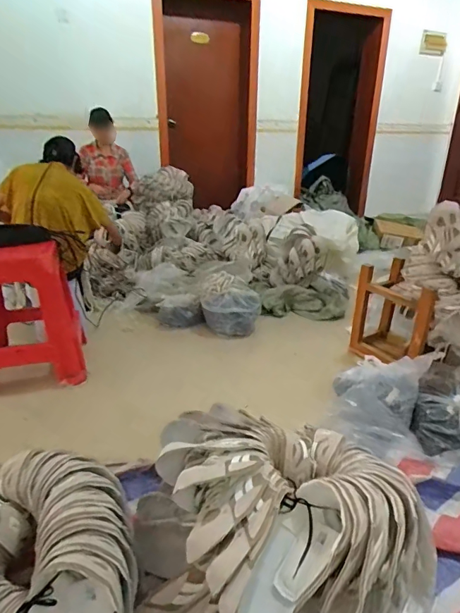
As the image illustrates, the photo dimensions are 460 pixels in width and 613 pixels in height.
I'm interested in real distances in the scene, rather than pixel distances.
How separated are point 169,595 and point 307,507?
28.3 centimetres

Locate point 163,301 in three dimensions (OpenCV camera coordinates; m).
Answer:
(-0.308, -0.024, 1.884)

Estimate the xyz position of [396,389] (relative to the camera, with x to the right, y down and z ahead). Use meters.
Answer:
(0.505, 0.252, 1.240)

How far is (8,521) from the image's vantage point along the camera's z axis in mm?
795

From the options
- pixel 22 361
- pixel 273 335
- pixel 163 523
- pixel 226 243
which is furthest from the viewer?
pixel 226 243

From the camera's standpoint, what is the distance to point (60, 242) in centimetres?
149.7

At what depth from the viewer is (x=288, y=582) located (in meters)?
0.666

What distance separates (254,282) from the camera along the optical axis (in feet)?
7.368

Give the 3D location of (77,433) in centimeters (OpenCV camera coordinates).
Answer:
(-57.3, 48.0, 153.7)

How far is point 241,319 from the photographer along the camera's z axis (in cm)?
172.9

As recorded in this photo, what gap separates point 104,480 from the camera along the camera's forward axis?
2.768ft

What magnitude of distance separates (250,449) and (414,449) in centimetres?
57.9

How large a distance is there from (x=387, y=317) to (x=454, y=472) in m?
0.744

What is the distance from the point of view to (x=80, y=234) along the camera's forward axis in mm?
1705

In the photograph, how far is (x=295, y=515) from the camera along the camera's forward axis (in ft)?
2.456

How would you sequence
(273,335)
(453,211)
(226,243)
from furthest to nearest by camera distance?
(226,243) → (273,335) → (453,211)

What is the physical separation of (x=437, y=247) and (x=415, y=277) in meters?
0.146

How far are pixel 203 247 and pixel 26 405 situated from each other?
4.351 feet

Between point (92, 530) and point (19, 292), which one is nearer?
point (92, 530)

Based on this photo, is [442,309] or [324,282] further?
[324,282]

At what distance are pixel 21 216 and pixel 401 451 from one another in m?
1.633

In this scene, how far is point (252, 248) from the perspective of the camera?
2167mm

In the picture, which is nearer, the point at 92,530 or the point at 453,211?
the point at 92,530
